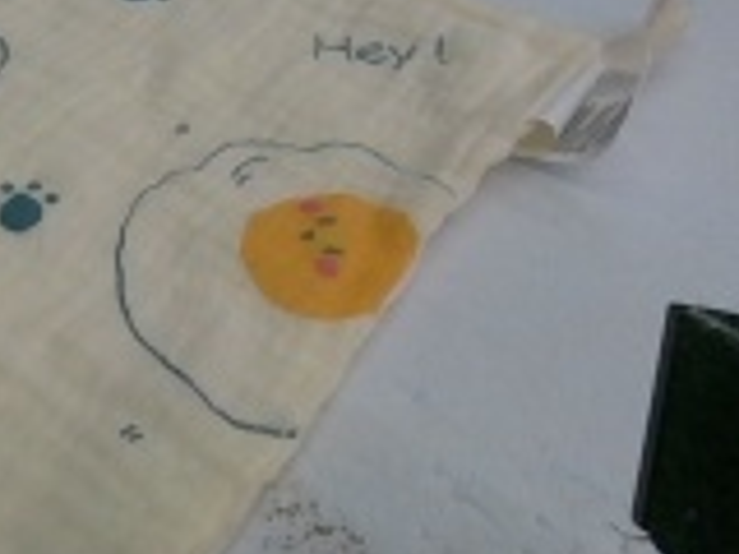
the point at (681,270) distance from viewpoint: 22.1 cm
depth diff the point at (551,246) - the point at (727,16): -6.3 cm
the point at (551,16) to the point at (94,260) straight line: 14.0 cm
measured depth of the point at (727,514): 9.5 cm
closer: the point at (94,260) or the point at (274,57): the point at (94,260)
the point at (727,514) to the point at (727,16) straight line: 21.5 cm
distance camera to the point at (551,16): 27.5 cm
